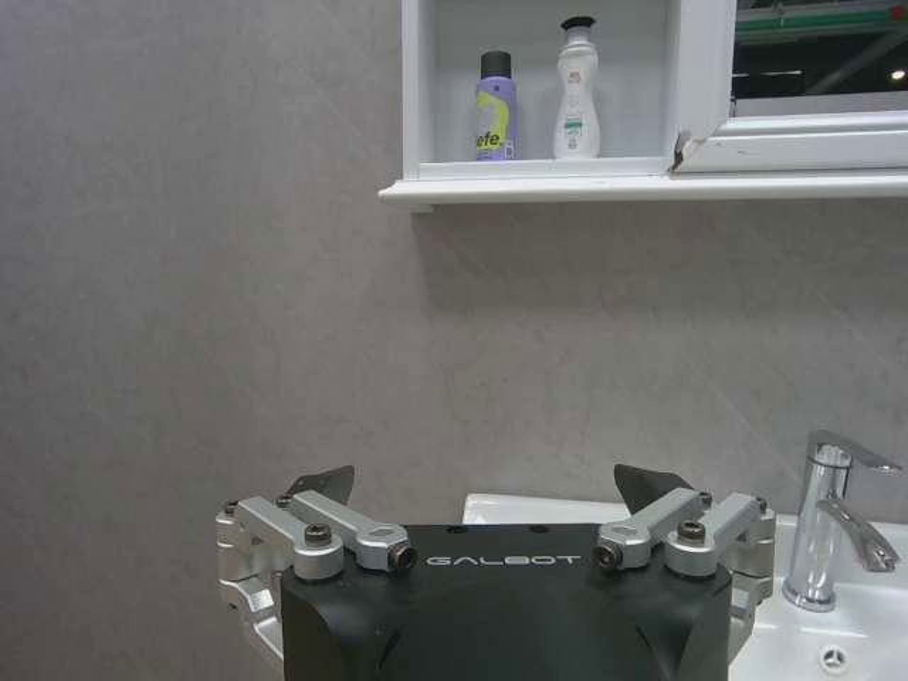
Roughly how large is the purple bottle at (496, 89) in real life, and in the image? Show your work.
True size ≈ 12.1 cm
Edge pixels: (496, 51), (496, 159)
Apparent size = 159 - 51 = 108 px
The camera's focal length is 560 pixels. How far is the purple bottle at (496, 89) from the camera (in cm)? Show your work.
Distance = focal length · true size / apparent size = 560 · 12.1 / 108 = 62.7 cm
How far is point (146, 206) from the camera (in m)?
0.759
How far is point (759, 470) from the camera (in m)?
0.662
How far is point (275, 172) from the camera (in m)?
0.718
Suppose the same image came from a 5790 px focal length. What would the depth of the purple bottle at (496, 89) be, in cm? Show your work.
Distance = focal length · true size / apparent size = 5790 · 12.1 / 108 = 648.7 cm
